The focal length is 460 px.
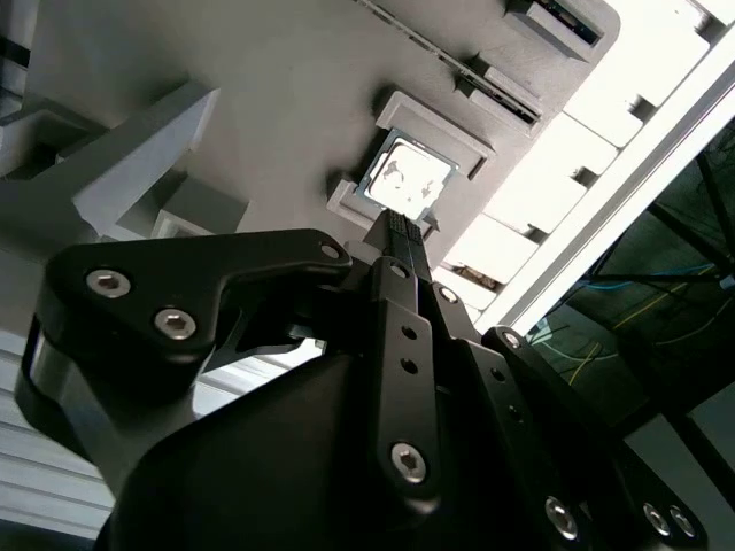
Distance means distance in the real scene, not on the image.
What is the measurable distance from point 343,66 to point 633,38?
0.133 metres

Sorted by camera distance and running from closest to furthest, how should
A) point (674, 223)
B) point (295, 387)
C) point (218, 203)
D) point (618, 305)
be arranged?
1. point (295, 387)
2. point (218, 203)
3. point (674, 223)
4. point (618, 305)

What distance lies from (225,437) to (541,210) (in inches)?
8.99

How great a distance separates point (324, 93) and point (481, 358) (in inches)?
6.10

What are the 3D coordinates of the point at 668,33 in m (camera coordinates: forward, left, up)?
(0.204, -0.138, 0.109)

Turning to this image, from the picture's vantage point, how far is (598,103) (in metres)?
0.221

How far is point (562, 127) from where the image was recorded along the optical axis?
0.743 ft

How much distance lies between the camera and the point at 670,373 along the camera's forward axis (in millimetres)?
1482

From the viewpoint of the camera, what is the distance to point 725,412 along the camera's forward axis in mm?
1081

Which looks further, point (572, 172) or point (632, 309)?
point (632, 309)

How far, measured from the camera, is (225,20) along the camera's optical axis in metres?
0.191

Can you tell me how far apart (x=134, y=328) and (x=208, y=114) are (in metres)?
0.169

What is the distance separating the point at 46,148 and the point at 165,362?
197 millimetres

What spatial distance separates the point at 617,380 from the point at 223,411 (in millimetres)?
1685

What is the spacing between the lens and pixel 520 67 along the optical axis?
20.3 centimetres

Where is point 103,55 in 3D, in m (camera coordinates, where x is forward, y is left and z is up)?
(0.197, 0.115, 0.096)

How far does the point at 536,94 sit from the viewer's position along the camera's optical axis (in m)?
0.209

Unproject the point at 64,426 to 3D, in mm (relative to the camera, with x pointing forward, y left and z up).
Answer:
(80, 54, -27)

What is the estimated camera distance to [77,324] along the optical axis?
0.067 metres

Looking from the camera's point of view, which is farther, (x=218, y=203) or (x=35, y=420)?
(x=218, y=203)

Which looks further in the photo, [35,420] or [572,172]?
[572,172]

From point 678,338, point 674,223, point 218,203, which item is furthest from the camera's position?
point 678,338

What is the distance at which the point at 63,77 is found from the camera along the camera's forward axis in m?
0.202
